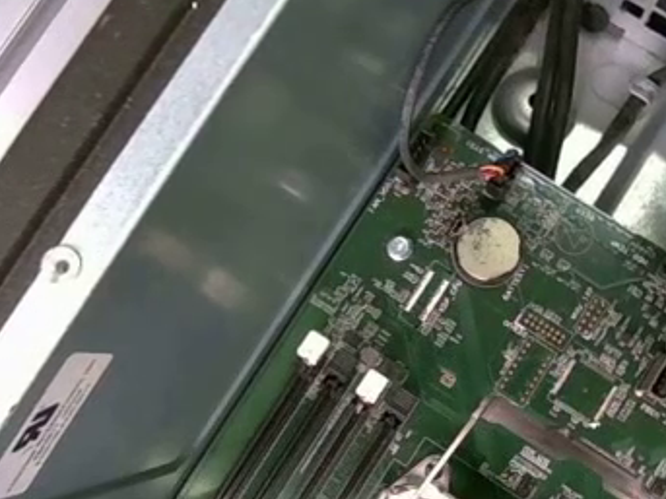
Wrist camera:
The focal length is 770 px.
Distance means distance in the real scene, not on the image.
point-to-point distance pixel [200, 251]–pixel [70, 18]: 190 millimetres
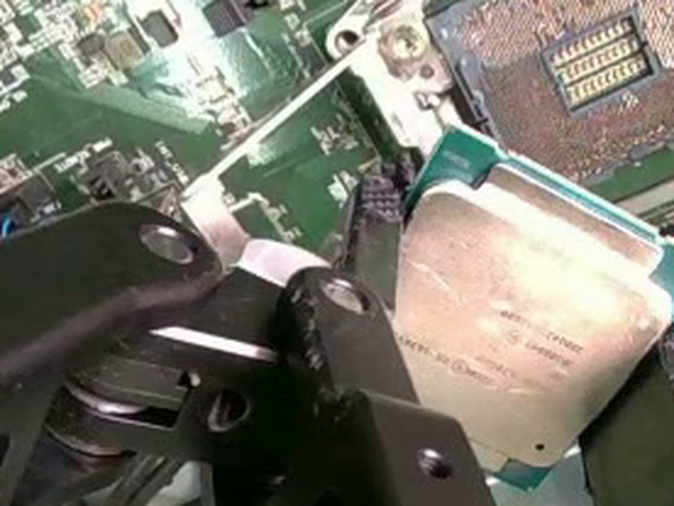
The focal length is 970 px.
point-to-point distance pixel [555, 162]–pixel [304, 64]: 60 millimetres
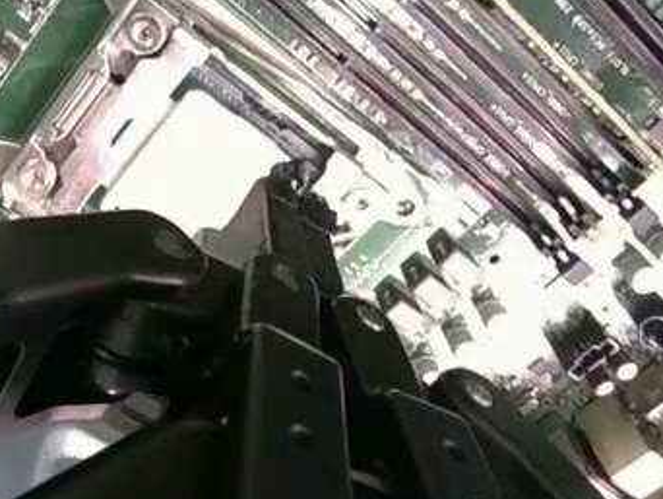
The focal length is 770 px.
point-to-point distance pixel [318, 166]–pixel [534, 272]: 73 millimetres
